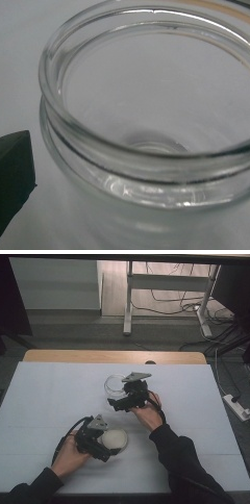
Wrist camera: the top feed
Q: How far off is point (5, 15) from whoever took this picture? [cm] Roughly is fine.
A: 29 centimetres
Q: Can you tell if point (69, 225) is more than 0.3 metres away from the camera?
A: no
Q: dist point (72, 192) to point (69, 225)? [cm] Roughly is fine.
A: 2 centimetres
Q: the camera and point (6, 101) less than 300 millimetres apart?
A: yes
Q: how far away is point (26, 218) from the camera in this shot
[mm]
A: 141 millimetres
